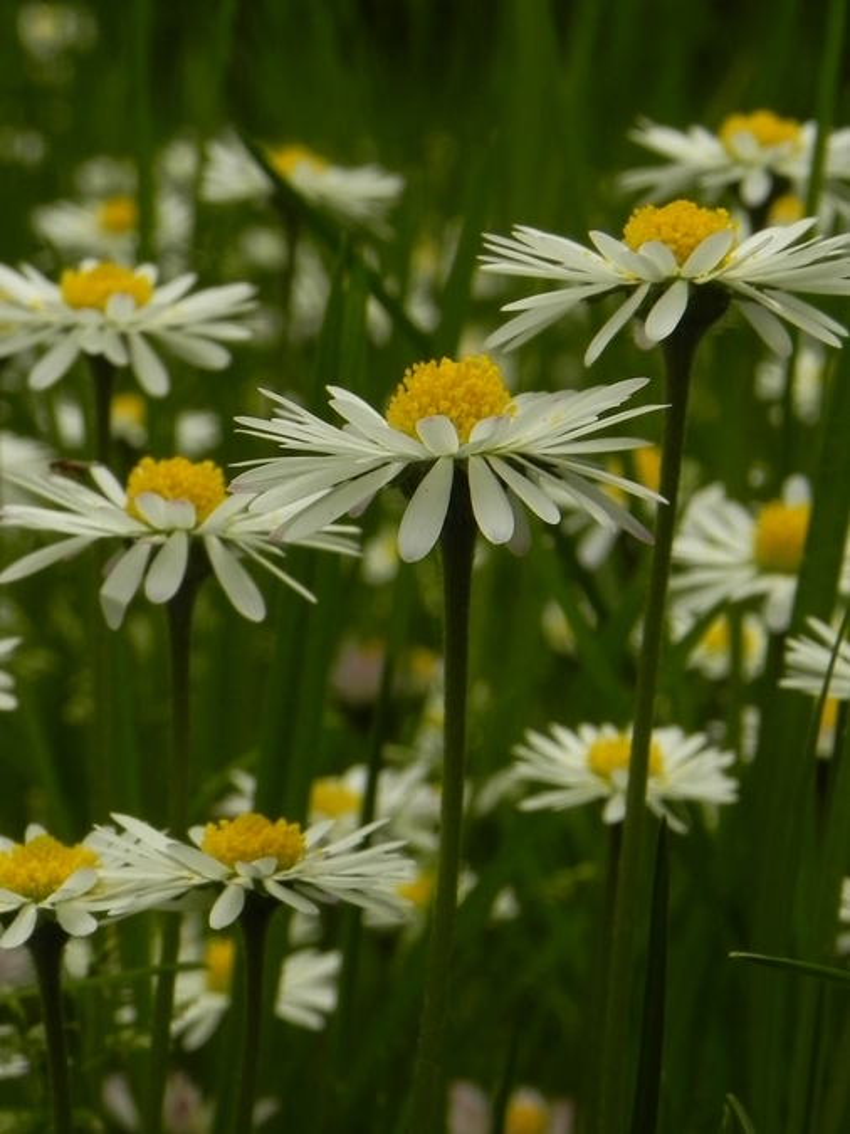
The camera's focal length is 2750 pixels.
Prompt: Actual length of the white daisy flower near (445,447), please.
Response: 2.4 cm

